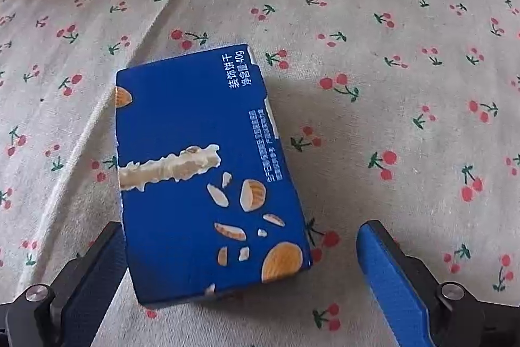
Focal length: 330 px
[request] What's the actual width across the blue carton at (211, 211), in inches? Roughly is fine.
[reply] About 2 in across.
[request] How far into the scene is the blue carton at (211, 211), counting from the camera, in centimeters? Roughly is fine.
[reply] It's roughly 10 cm from the lens.
